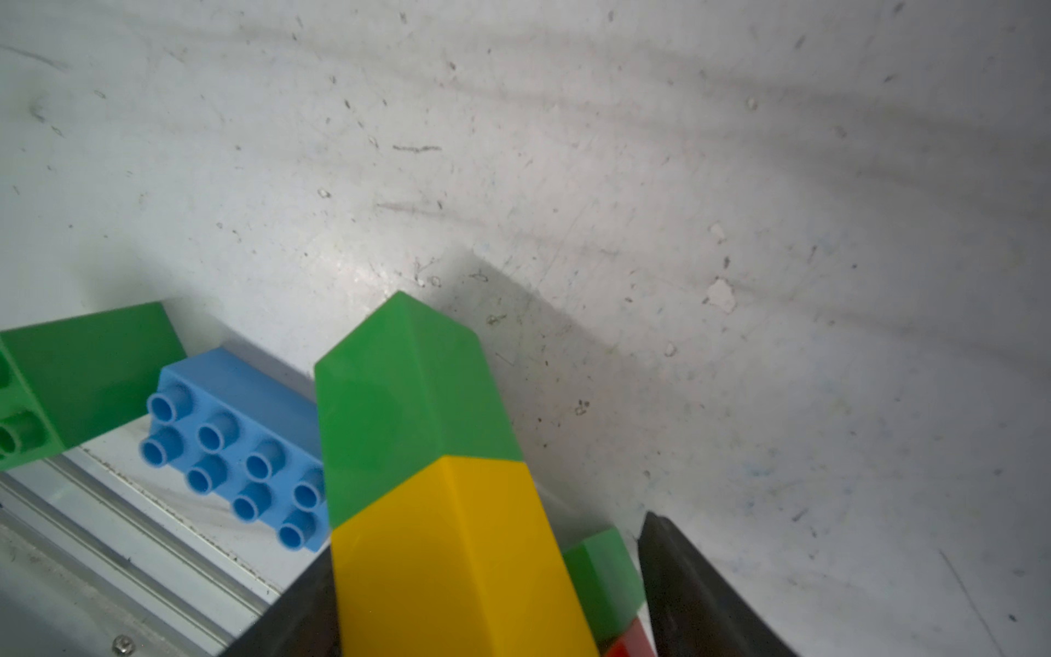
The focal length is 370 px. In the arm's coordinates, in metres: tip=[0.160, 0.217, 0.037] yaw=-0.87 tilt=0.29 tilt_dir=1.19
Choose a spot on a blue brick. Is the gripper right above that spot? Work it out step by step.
Blue brick: at (231, 430)
Spot straight below the gripper: (524, 479)
Error right in the image ≈ -0.084 m
Error up in the image ≈ 0.020 m
Image right, in the arm's axes = (cos(yaw), sin(yaw)) = (cos(-0.87), sin(-0.87)) = (0.645, -0.764)
Image up, in the arm's axes = (-sin(yaw), cos(yaw)) = (0.764, 0.645)
Move = error right × image right + error up × image up = -0.084 × (0.645, -0.764) + 0.020 × (0.764, 0.645) = (-0.039, 0.077) m
New position = tip + move = (0.160, 0.217) + (-0.039, 0.077) = (0.121, 0.294) m
Distance to move = √((-0.039)² + 0.077²) = 0.086 m
Lined up (within 0.02 m)? 0.086 ≥ 0.02, so no
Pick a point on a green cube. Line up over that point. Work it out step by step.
Green cube: at (78, 366)
Spot straight below the gripper: (524, 479)
Error right in the image ≈ -0.121 m
Error up in the image ≈ 0.038 m
Image right, in the arm's axes = (cos(yaw), sin(yaw)) = (cos(-0.87), sin(-0.87)) = (0.645, -0.764)
Image up, in the arm's axes = (-sin(yaw), cos(yaw)) = (0.764, 0.645)
Move = error right × image right + error up × image up = -0.121 × (0.645, -0.764) + 0.038 × (0.764, 0.645) = (-0.049, 0.117) m
New position = tip + move = (0.160, 0.217) + (-0.049, 0.117) = (0.111, 0.334) m
Distance to move = √((-0.049)² + 0.117²) = 0.127 m
Lined up before the move (within 0.02 m)? 0.127 ≥ 0.02, so no
